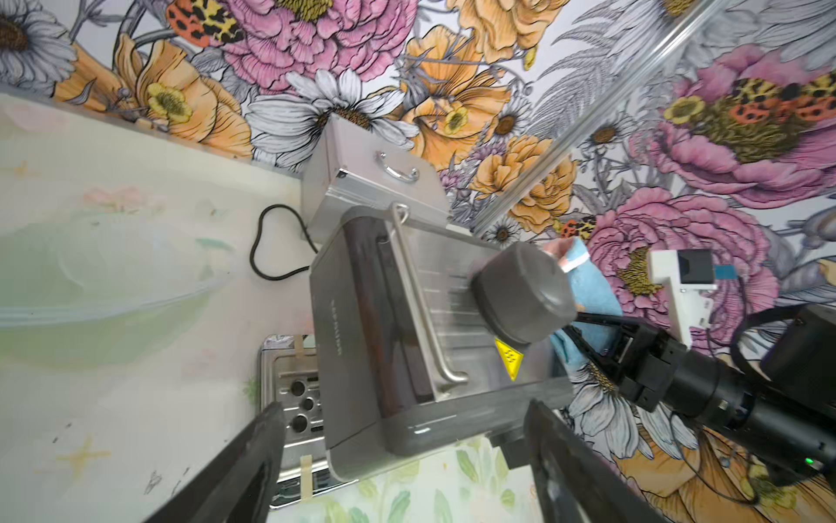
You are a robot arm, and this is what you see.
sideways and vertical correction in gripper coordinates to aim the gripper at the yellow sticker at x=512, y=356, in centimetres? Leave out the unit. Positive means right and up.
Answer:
[8.3, -8.7]
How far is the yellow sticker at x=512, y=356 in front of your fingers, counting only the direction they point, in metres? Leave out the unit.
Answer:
0.112
